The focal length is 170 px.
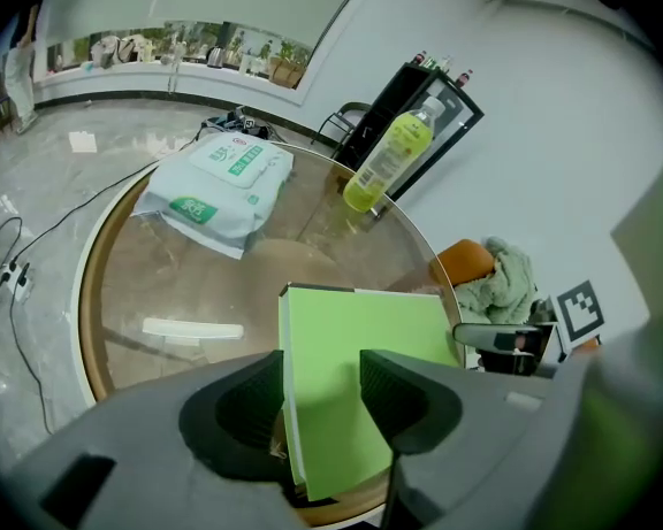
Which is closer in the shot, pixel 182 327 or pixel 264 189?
pixel 182 327

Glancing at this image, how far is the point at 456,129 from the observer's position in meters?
0.765

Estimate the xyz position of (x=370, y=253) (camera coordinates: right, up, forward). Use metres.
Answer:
(0.058, 0.017, 0.258)

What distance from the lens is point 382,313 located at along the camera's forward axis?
172 millimetres

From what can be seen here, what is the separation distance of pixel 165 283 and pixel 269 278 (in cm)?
8.9

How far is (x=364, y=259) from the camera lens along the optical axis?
24.1cm

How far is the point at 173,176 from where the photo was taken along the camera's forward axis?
98 mm

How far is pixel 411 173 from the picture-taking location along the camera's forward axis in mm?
1038

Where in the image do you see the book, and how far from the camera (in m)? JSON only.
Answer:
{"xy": [347, 333], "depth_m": 0.139}

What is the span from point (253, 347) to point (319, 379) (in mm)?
54

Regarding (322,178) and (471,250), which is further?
(471,250)

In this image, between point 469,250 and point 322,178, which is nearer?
point 322,178

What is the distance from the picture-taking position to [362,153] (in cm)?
119.7

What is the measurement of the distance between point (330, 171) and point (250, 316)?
1.103 feet

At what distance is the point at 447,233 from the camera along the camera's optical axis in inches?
42.89

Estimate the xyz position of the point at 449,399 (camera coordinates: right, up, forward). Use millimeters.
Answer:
(37, -42, 40)

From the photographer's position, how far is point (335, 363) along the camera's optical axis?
0.396ft

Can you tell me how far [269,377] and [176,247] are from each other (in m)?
0.132
